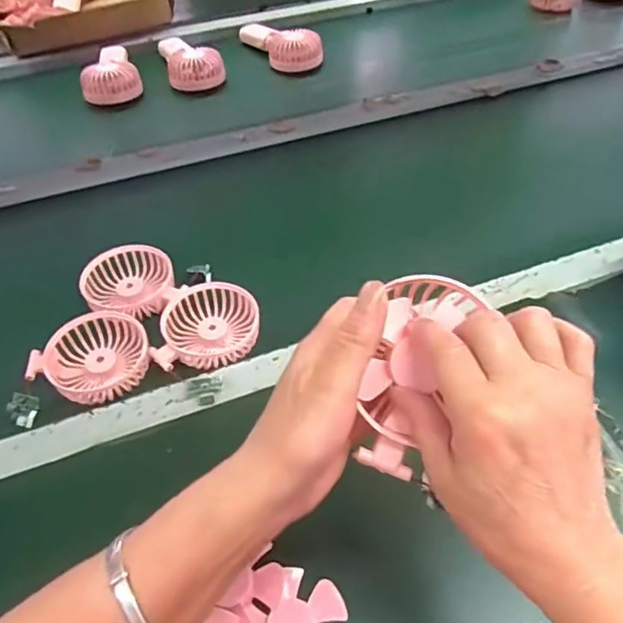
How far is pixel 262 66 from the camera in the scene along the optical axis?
3.151 ft

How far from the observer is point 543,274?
1.928 feet

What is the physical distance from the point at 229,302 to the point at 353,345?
0.301m

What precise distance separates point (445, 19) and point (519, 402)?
1.082 metres

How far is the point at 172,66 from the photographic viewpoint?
88.6 centimetres

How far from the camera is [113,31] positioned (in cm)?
100.3

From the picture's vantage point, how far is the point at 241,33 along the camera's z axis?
998mm

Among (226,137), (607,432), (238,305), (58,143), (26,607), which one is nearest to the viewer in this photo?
(26,607)

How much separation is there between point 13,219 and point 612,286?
0.728m

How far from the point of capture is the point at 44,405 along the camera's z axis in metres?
0.487

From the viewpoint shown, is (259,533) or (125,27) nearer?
(259,533)

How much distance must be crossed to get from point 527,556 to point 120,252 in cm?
49.4

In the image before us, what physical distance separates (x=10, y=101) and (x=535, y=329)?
2.993 ft

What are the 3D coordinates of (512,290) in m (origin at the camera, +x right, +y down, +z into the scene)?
(0.202, -0.021, 0.575)

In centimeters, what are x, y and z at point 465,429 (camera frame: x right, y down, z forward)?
(6.6, 5.1, 24.6)

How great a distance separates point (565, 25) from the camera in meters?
1.068

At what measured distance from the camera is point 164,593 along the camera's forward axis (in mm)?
262

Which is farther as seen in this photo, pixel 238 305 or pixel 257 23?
pixel 257 23

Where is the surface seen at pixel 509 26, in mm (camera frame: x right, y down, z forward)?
(380, -546, 1094)

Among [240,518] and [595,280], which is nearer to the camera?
[240,518]

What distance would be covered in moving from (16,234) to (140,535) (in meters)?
0.630

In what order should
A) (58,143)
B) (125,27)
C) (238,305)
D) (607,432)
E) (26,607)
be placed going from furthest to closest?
(125,27) > (58,143) > (238,305) > (607,432) > (26,607)

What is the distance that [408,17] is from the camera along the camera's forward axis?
1120 millimetres
